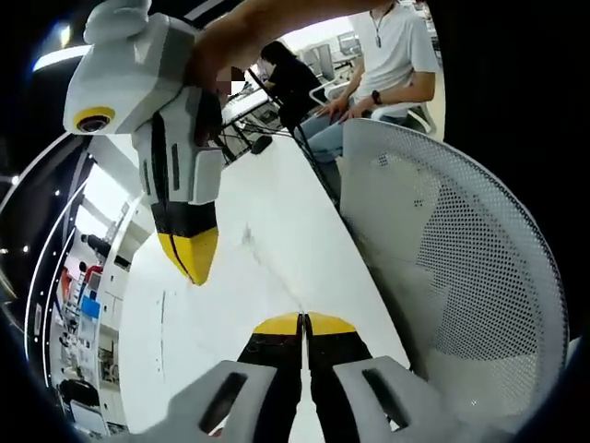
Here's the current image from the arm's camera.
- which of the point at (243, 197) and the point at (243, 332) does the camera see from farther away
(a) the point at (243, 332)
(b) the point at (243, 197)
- b
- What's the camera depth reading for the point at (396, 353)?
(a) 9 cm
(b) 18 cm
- b
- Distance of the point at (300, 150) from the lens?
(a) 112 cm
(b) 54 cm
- b
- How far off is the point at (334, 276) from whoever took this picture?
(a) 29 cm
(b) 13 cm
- a
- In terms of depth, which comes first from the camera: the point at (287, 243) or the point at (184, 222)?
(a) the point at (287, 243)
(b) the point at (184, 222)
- b
